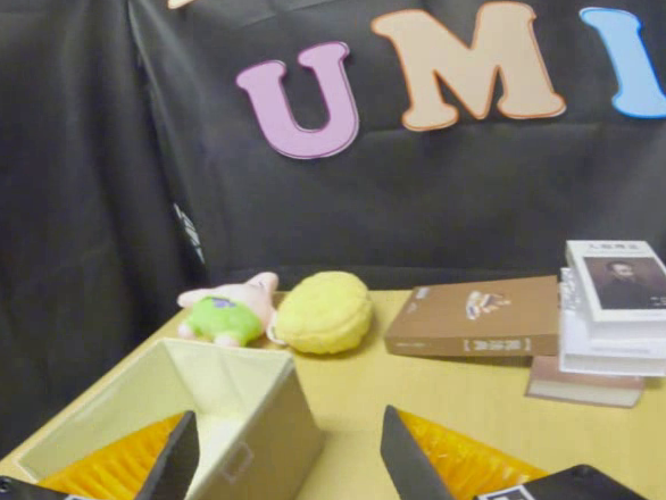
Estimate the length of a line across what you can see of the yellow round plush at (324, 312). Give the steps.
Physical span ~ 15.3 cm
Opposite edges: (277, 312), (372, 312)
Span in the image = 372 - 277 = 95 px
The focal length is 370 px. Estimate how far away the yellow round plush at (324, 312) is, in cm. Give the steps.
Distance = focal length * physical span / span in the image = 370 * 15.3 / 95 = 59.6 cm
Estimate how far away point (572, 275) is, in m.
0.496
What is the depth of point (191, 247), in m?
1.127
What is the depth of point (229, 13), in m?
0.777
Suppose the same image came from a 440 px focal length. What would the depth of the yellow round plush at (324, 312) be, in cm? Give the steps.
Distance = focal length * physical span / span in the image = 440 * 15.3 / 95 = 70.9 cm
